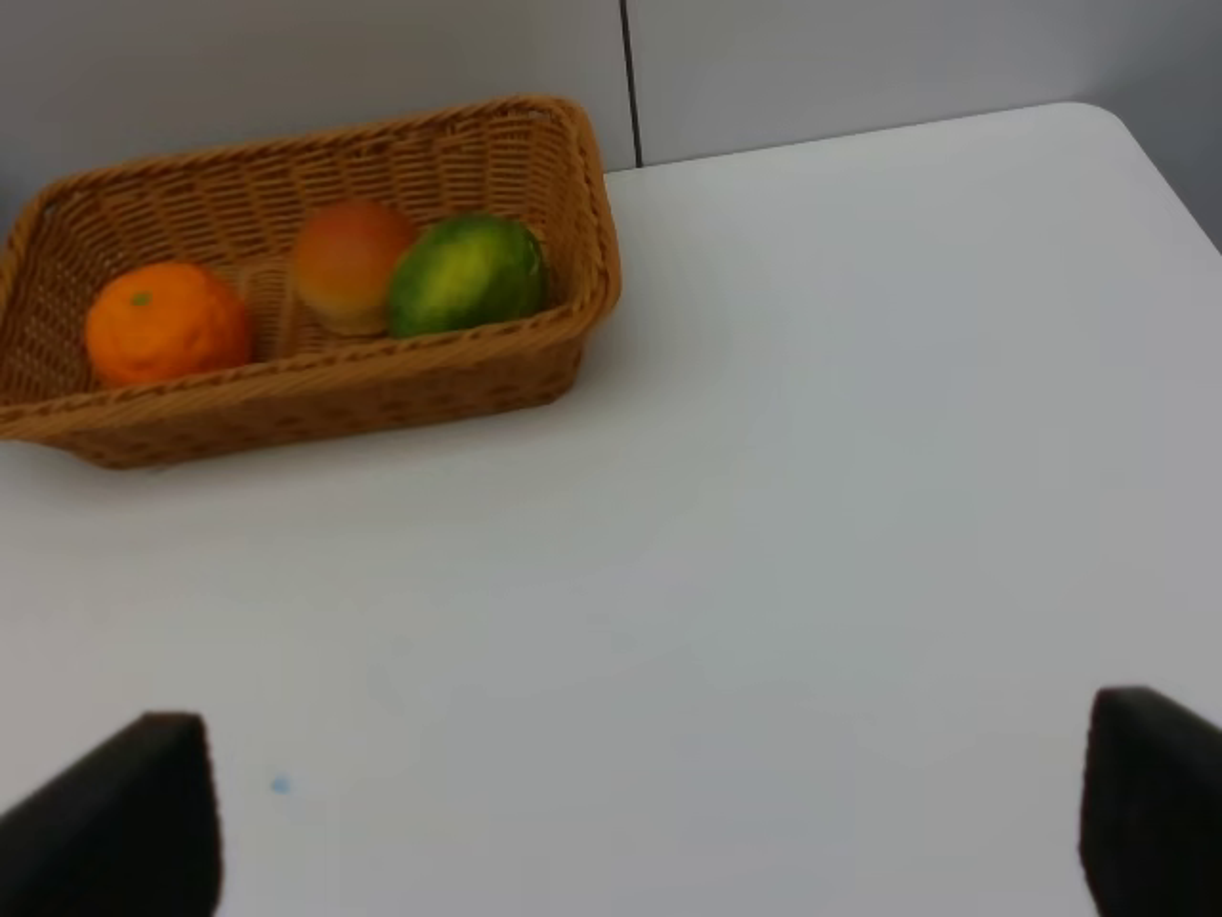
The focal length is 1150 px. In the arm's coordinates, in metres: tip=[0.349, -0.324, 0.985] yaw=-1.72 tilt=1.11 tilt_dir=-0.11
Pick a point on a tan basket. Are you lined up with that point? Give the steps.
Tan basket: at (306, 392)
Where the gripper would land, going straight down: below the picture
Error right in the picture ≈ -0.148 m
Error up in the picture ≈ 0.282 m
Picture right, in the arm's axes = (cos(yaw), sin(yaw)) = (cos(-1.72), sin(-1.72)) = (-0.149, -0.989)
Picture up, in the arm's axes = (-sin(yaw), cos(yaw)) = (0.989, -0.149)
Move = error right · picture right + error up · picture up = -0.148 · (-0.149, -0.989) + 0.282 · (0.989, -0.149) = (0.301, 0.104) m
New position = tip + move = (0.349, -0.324) + (0.301, 0.104) = (0.650, -0.220) m
Distance to move = √(0.301² + 0.104²) = 0.318 m
Lined up (within 0.02 m)? 0.318 ≥ 0.02, so no
